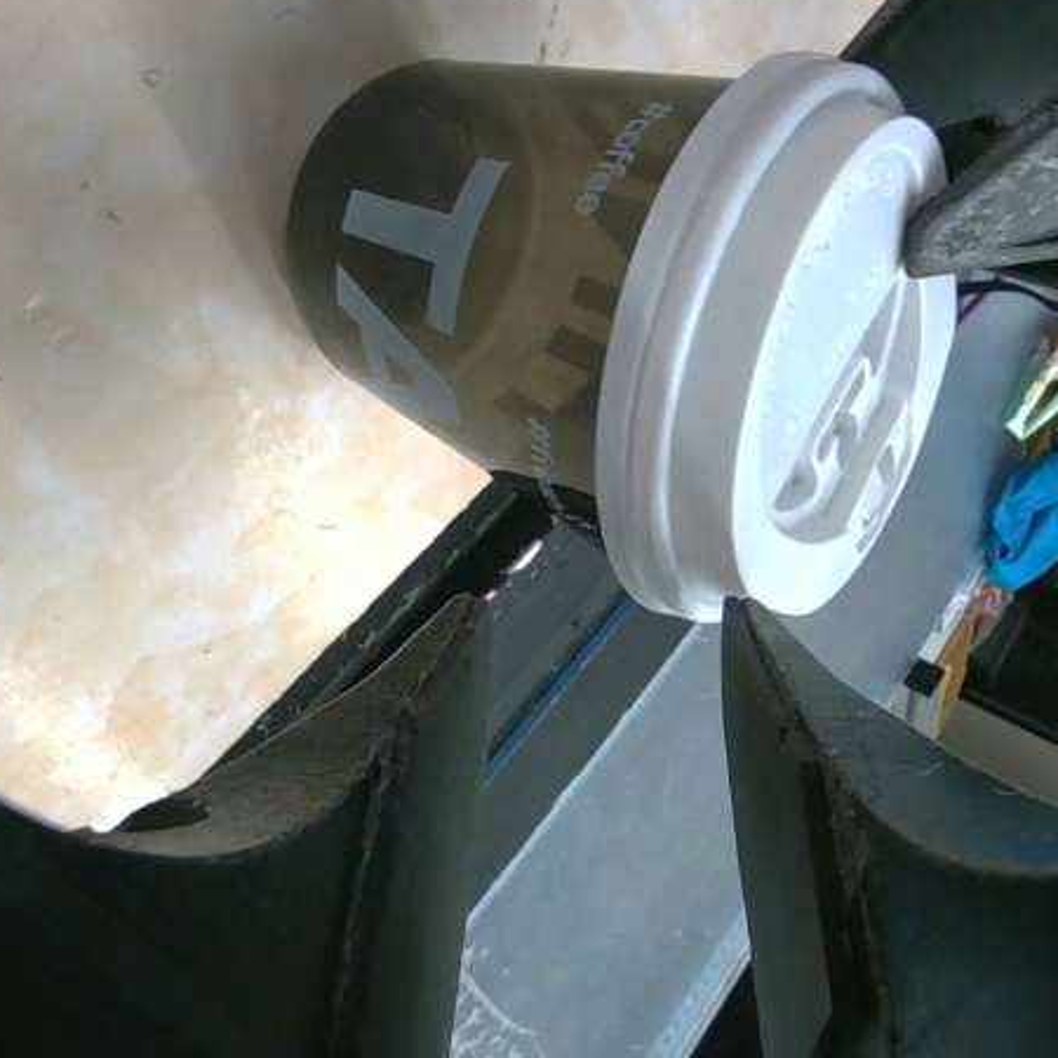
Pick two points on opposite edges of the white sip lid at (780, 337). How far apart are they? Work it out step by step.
Physical size: about 8.0 cm
Endpoints: (714, 619), (845, 63)
Size in pixels = sqrt((845 - 714)^2 + (619 - 63)^2) = 571 px
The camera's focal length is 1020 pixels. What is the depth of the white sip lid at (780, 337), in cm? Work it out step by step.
Depth = focal length * physical size / size in pixels = 1020 * 8.0 / 571 = 14.3 cm
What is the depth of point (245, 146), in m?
0.18
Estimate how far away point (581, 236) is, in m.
0.14
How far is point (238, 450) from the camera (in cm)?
20.1
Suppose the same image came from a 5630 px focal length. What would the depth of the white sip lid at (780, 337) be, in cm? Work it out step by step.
Depth = focal length * physical size / size in pixels = 5630 * 8.0 / 571 = 78.9 cm
